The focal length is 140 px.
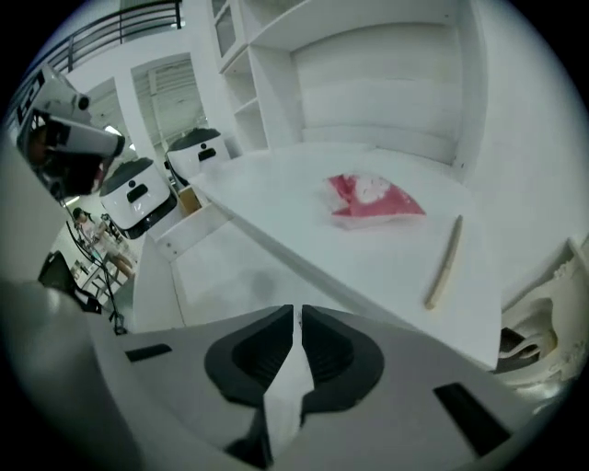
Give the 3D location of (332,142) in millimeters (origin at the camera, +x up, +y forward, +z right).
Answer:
(446, 566, 174)

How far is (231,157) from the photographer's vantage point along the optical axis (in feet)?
4.431

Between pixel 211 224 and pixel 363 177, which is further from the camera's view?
pixel 211 224

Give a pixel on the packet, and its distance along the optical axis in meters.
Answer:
(374, 199), 0.127 meters

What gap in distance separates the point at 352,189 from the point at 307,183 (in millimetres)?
118

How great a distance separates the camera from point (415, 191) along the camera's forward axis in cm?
18.0

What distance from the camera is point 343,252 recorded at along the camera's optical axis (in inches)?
4.70

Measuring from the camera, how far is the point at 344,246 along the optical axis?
0.410ft

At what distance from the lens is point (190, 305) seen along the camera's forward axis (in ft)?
0.763

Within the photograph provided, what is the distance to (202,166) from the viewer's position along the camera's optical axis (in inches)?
39.80

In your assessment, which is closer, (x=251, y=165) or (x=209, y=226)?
(x=209, y=226)

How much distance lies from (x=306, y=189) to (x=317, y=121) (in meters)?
0.613

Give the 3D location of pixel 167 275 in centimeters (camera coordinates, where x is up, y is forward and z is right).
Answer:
(-9.8, 27.3, -32.5)

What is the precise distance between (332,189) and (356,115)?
0.554 meters

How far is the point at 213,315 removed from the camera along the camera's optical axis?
0.217 meters

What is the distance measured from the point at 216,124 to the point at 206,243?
1.653 meters

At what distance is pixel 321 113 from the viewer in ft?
1.728

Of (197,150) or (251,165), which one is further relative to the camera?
(197,150)
